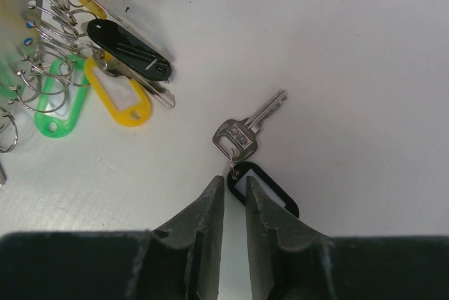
**What's the distance from the claw tips to the yellow tag at (120, 92)?**
Around 8.3 cm to the yellow tag at (120, 92).

**how far left or right do the fingers have to go to be in line with the silver key at (239, 130)**
For the silver key at (239, 130): 0.3 cm to the right.

**Tell me which way, left or right, the TCP should go for the green tag at (53, 123).**
Left, as far as I can tell.

**How far past the fingertips, in the pointing direction, is the silver key at (239, 130)?**
Estimated 2.7 cm.

**how far till the fingertips are even with the green tag at (53, 123)**
About 2.8 cm along the axis.

